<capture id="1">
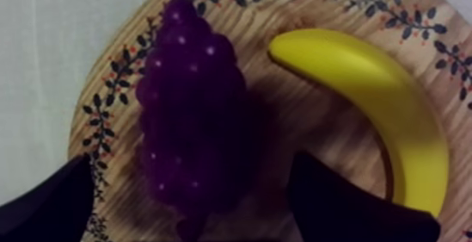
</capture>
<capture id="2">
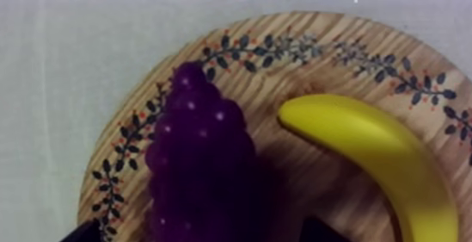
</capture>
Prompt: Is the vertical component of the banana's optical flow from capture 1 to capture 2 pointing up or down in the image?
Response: down

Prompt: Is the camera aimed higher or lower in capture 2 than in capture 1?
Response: higher

